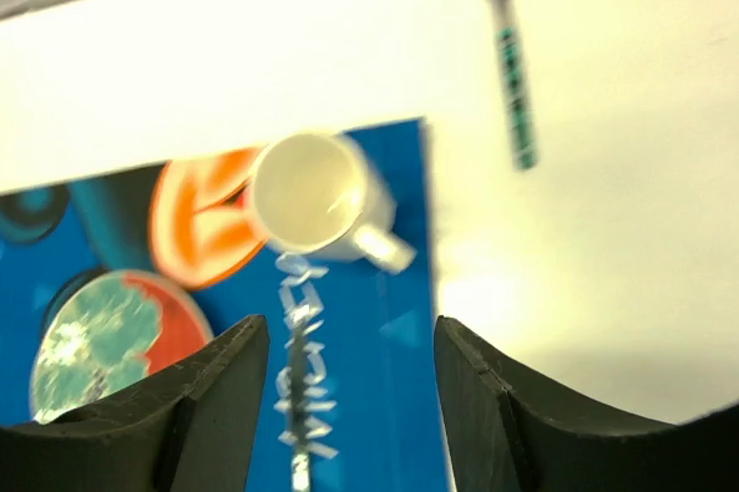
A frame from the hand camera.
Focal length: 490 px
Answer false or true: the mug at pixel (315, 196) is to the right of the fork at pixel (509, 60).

false

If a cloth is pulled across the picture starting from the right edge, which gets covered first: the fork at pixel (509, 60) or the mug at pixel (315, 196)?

the fork

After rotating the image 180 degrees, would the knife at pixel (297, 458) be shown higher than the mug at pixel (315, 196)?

yes

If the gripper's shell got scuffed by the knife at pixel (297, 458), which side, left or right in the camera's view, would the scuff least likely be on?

right

